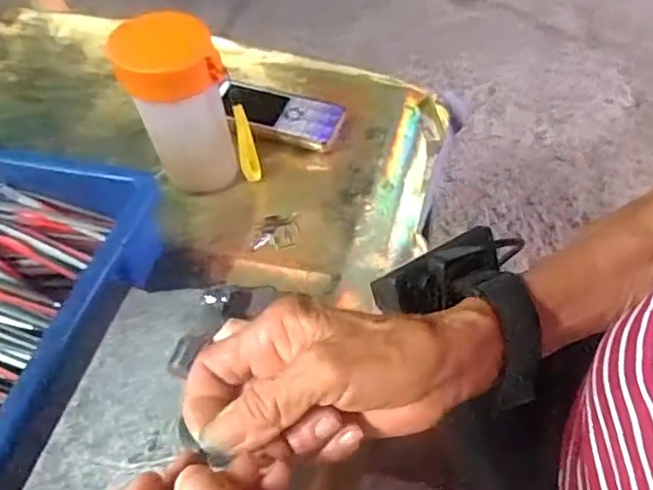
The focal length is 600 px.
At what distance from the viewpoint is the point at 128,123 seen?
0.614m

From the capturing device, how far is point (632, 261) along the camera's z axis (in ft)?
0.972

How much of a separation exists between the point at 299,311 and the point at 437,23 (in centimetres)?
151.3

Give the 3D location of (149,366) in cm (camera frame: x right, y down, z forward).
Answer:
(-10.5, 7.5, 38.7)

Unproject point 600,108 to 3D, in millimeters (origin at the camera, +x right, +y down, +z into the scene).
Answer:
(664, -332, 1395)

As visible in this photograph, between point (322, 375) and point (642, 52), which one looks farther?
point (642, 52)

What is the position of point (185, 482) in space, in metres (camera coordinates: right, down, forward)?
(-0.049, 0.085, 0.220)

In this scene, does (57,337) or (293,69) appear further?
(293,69)

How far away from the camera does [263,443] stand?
0.245 m

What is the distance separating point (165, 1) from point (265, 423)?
1.908 meters

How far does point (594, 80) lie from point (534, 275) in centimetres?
136.0

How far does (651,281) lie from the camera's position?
0.299 m

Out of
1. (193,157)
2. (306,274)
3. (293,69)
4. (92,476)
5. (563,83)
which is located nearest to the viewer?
(92,476)

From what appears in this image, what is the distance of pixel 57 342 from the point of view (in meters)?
0.404

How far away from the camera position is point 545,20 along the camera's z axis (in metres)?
1.611

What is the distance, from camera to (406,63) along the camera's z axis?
1.496 meters

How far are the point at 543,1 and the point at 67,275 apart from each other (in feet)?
5.207

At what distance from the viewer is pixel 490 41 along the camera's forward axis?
1568mm

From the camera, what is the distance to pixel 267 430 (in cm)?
24.3

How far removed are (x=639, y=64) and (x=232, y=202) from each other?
132.8 cm

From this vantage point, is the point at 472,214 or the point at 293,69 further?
the point at 472,214

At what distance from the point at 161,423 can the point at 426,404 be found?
0.180 meters

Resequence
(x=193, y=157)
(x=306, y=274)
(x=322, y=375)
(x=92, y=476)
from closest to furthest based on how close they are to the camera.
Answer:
(x=322, y=375)
(x=92, y=476)
(x=306, y=274)
(x=193, y=157)
